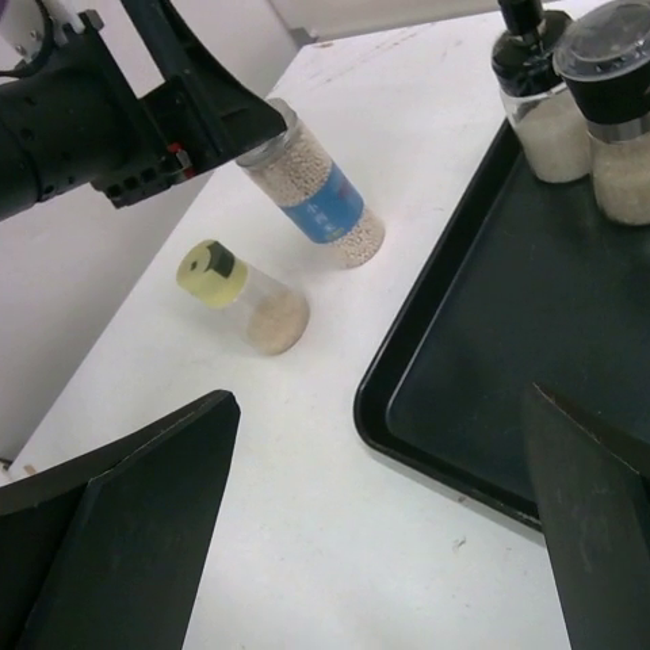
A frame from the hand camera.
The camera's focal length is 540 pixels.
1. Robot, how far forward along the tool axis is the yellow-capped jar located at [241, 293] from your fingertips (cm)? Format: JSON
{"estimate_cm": 22}
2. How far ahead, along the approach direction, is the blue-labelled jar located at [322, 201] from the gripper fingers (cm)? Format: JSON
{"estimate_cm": 27}
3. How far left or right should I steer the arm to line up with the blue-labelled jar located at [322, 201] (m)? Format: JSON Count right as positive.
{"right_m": -0.05}
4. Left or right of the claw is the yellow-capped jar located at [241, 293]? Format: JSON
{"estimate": "left"}
